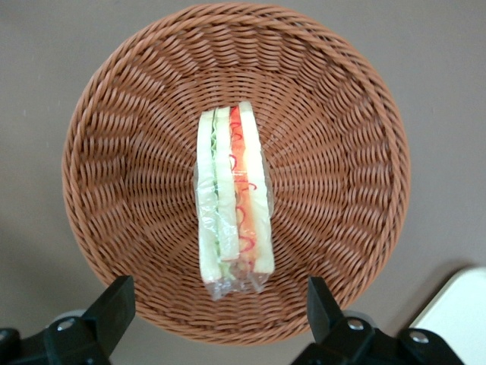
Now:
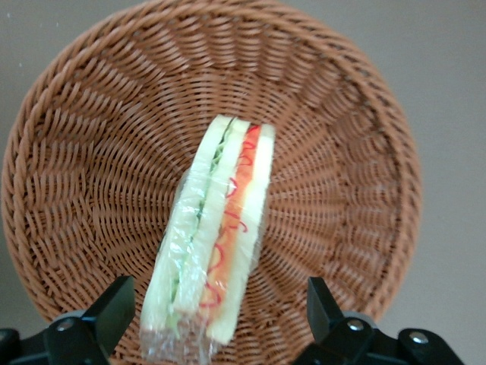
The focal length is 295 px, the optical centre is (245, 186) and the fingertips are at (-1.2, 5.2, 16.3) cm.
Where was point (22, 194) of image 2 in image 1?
[81, 206]
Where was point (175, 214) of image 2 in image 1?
[198, 197]
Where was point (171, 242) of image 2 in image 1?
[202, 217]
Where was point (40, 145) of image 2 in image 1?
[85, 167]
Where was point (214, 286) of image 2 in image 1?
[245, 235]
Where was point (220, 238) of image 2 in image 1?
[238, 201]
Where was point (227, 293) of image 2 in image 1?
[257, 236]
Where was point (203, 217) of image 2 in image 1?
[219, 191]
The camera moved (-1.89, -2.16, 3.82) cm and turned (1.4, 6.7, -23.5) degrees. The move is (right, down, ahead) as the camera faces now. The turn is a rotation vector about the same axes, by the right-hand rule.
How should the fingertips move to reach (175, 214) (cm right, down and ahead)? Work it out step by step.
Match in image 1: (198, 197)
Lens distortion: small
Corrected for the turn = (198, 197) rotated by (-1.4, -6.7, 23.5) degrees = (161, 177)
Parallax in y = 177 - 214 = -37 px
Pixels from centre = 177 - 186 = -9 px
Depth = (focal length * move down - pixels from centre * move ahead) / parallax = (295 * (-2.16) - (-9) * 3.82) / (-37) = (-637.2 - (-34.38)) / (-37) = -602.82 / (-37) = 16.3 cm
Right of the camera = (x - centre x) * depth / focal length = (175 - 245) * 16.3 / 295 = -3.9 cm
Down from the camera = (y - centre y) * depth / focal length = (214 - 186) * 16.3 / 295 = 1.5 cm
From the fingertips = (right, down, depth) - fingertips = (-3.9, 1.5, 16.3) - (-1.2, 5.2, 16.3) = (-2.7, -3.7, 0.0) cm
Is that point where the fingertips would close? no
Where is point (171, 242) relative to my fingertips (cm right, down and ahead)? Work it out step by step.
Match in image 1: (202, 217)
Lens distortion: small
Corrected for the turn = (202, 217) rotated by (-1.4, -6.7, 23.5) degrees = (156, 198)
Parallax in y = 198 - 242 = -44 px
Pixels from centre = 198 - 186 = 12 px
Depth = (focal length * move down - pixels from centre * move ahead) / parallax = (295 * (-2.16) - 12 * 3.82) / (-44) = (-637.2 - 45.84) / (-44) = -683.04 / (-44) = 15.5 cm
Right of the camera = (x - centre x) * depth / focal length = (171 - 245) * 15.5 / 295 = -3.9 cm
Down from the camera = (y - centre y) * depth / focal length = (242 - 186) * 15.5 / 295 = 2.9 cm
From the fingertips = (right, down, depth) - fingertips = (-3.9, 2.9, 15.5) - (-1.2, 5.2, 16.3) = (-2.7, -2.3, -0.8) cm
Is that point where the fingertips would close? no
